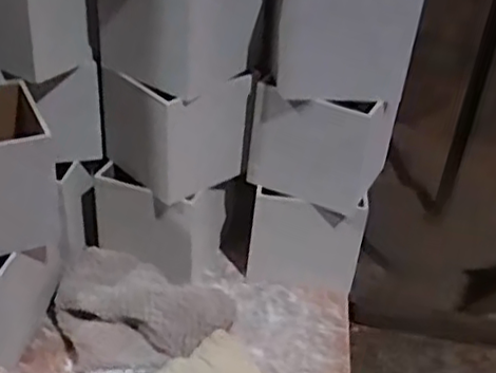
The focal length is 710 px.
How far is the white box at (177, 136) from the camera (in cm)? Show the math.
Endpoints: (105, 133), (244, 133)
True span ≈ 13.7 cm
Span in the image = 244 - 105 = 139 px
Distance = focal length × true span / span in the image = 710 × 13.7 / 139 = 70.0 cm
